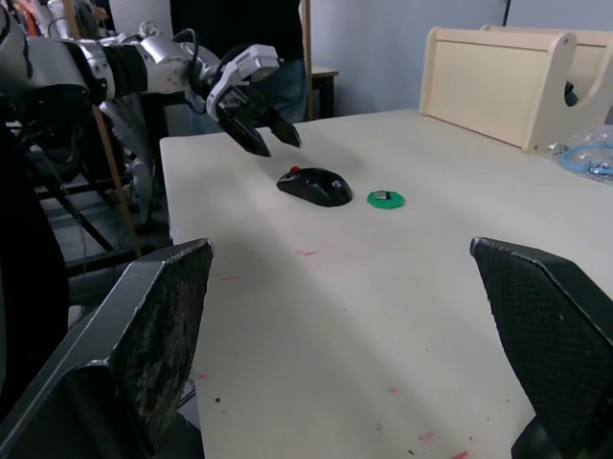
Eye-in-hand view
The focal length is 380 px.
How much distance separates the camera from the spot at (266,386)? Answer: 250 millimetres.
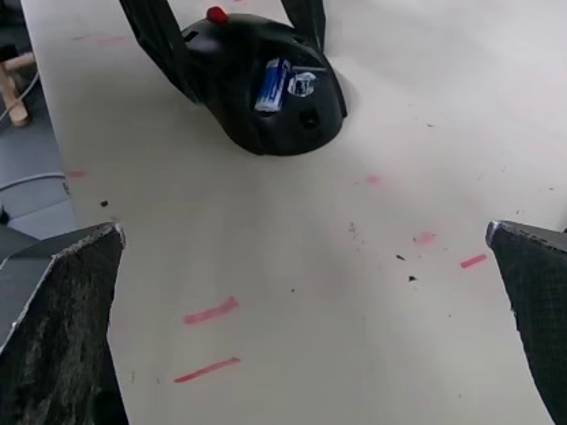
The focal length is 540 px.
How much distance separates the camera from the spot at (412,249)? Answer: 208 millimetres.
